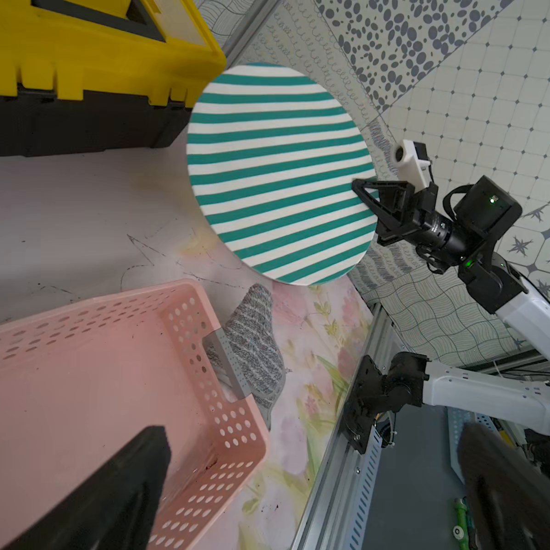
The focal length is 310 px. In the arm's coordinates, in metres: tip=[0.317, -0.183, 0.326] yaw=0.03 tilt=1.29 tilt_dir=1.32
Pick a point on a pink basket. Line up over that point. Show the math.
Pink basket: pixel (9, 407)
Going straight down, the gripper lands at: (66, 511)
Error right in the image ≈ -0.072 m
Error up in the image ≈ 0.063 m
Image right, in the arm's axes = (cos(yaw), sin(yaw)) = (cos(0.03), sin(0.03)) = (1.000, 0.030)
Image up, in the arm's axes = (-sin(yaw), cos(yaw)) = (-0.030, 1.000)
Move = error right · image right + error up · image up = -0.072 · (1.000, 0.030) + 0.063 · (-0.030, 1.000) = (-0.074, 0.061) m
Target = tip + move = (0.317, -0.183) + (-0.074, 0.061) = (0.243, -0.122) m
Length of the move = √((-0.074)² + 0.061²) = 0.096 m
Lined up to begin with (within 0.02 m)? 0.096 ≥ 0.02, so no
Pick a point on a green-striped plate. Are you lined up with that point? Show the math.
Green-striped plate: pixel (278, 151)
Going straight down, the gripper lands at: (66, 511)
Error right in the image ≈ 0.029 m
Error up in the image ≈ 0.306 m
Image right, in the arm's axes = (cos(yaw), sin(yaw)) = (cos(0.03), sin(0.03)) = (1.000, 0.030)
Image up, in the arm's axes = (-sin(yaw), cos(yaw)) = (-0.030, 1.000)
Move = error right · image right + error up · image up = 0.029 · (1.000, 0.030) + 0.306 · (-0.030, 1.000) = (0.020, 0.307) m
Target = tip + move = (0.317, -0.183) + (0.020, 0.307) = (0.337, 0.124) m
Length of the move = √(0.020² + 0.307²) = 0.308 m
Lined up (within 0.02 m)? 0.308 ≥ 0.02, so no
